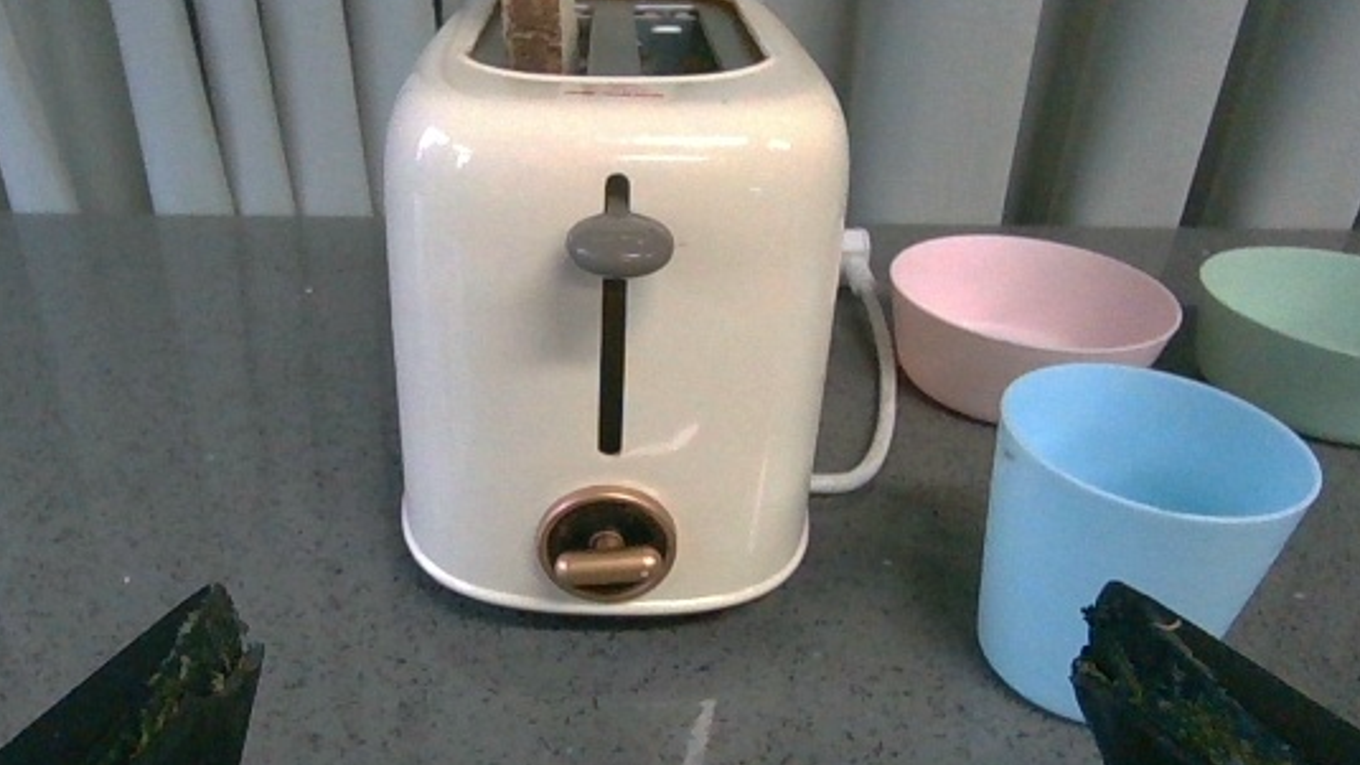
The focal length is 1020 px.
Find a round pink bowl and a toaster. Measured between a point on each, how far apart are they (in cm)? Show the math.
Round pink bowl: at (995, 308), depth ≈ 48.6 cm
Toaster: at (616, 230), depth ≈ 22.5 cm
Difference in the image plane ≈ 19.8 cm
Depth difference = 48.6 - 22.5 = 26.1 cm
Straight-line distance = √(difference in the image plane² + depth difference²) = √(19.8² + 26.1²) = 32.8 cm
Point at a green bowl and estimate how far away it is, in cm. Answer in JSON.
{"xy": [1282, 334], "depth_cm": 39.6}
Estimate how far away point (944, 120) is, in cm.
59.7
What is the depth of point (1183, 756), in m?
0.08
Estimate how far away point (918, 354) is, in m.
0.43
